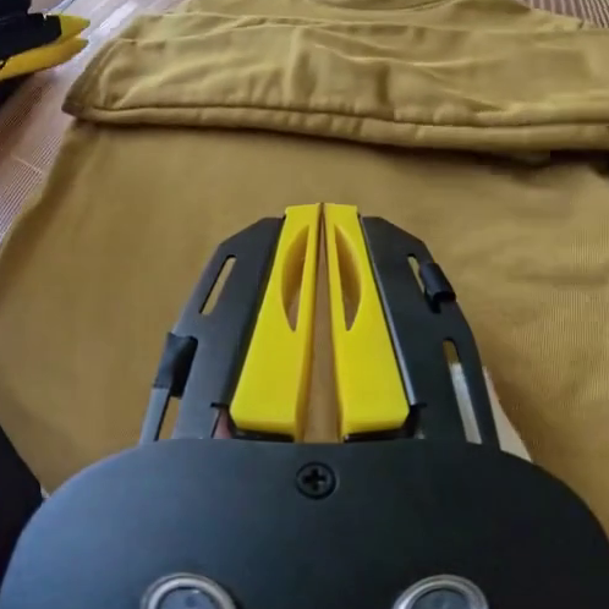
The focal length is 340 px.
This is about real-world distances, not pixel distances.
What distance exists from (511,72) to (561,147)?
0.08 m

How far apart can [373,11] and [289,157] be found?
0.20m

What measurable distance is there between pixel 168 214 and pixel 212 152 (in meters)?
0.05

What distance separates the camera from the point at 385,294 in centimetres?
8.6

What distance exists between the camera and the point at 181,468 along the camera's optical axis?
54mm

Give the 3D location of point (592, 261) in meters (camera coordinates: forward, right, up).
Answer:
(0.136, 0.146, 0.013)

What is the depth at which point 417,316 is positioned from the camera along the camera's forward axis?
0.265 feet

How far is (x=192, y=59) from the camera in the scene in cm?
23.5

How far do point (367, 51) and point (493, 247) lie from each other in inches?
7.01

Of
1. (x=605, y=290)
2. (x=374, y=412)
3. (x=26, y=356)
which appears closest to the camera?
(x=374, y=412)

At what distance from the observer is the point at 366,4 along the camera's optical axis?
9.38 inches

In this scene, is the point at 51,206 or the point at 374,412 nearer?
the point at 374,412

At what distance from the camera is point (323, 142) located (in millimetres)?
198

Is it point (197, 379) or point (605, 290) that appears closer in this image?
point (197, 379)

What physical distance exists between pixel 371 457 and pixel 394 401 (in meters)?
0.02

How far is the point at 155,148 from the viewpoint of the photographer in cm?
22.6

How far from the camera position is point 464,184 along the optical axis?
171 mm

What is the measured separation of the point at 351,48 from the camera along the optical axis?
0.21 meters

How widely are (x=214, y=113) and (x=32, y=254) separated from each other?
0.602 feet

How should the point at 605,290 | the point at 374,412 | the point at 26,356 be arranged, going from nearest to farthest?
the point at 374,412
the point at 605,290
the point at 26,356

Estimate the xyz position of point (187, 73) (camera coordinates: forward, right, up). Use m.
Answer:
(0.226, -0.100, 0.183)

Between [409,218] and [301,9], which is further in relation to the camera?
[301,9]

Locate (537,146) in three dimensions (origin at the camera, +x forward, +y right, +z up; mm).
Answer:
(154, 136, 83)
